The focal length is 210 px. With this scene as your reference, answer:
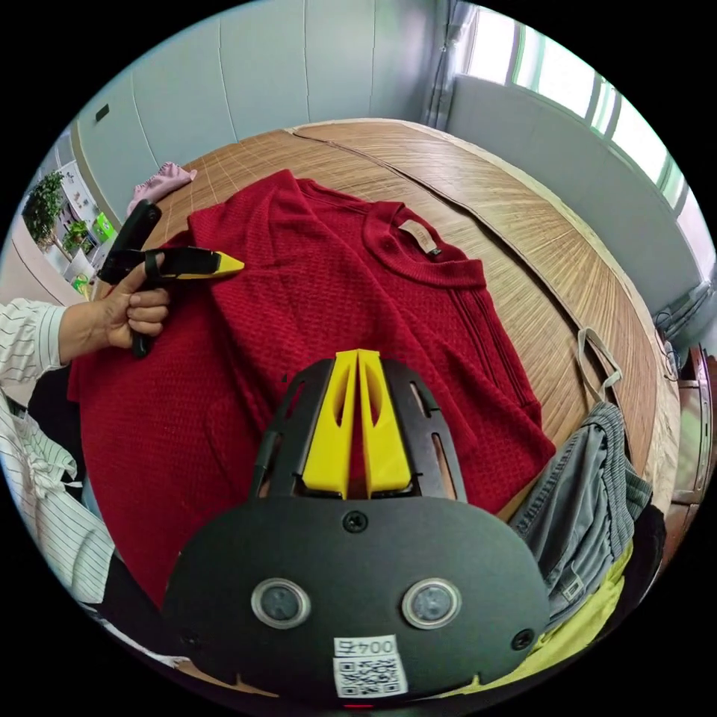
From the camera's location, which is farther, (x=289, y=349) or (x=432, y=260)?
(x=432, y=260)

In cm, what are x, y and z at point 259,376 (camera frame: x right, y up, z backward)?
(-9.2, -1.1, -17.9)

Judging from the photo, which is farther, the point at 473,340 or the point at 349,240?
the point at 349,240

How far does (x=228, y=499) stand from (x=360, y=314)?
0.746 ft

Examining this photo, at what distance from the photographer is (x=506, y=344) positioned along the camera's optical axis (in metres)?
0.216

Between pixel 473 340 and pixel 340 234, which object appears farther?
pixel 340 234

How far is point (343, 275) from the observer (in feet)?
0.717

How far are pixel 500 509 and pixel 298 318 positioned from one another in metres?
0.286

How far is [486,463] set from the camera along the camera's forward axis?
0.165 meters

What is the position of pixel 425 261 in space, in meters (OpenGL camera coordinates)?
(0.091, 0.142, -0.262)

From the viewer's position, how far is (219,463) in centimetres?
16.2

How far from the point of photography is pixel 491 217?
0.313 m

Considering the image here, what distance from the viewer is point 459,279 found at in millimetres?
237

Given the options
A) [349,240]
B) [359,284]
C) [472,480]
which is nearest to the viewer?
[472,480]

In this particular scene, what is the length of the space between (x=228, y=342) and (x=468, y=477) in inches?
10.70

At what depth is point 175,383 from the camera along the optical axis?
0.181m

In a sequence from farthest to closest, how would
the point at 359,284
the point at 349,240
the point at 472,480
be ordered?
the point at 349,240 → the point at 359,284 → the point at 472,480

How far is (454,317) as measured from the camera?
22.9 centimetres

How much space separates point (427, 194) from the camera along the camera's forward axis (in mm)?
333

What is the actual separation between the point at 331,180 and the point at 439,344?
1.340 feet

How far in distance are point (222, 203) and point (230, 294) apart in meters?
0.224

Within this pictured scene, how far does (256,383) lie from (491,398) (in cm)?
23.0

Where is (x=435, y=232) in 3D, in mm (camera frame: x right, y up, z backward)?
(116, 201, -271)
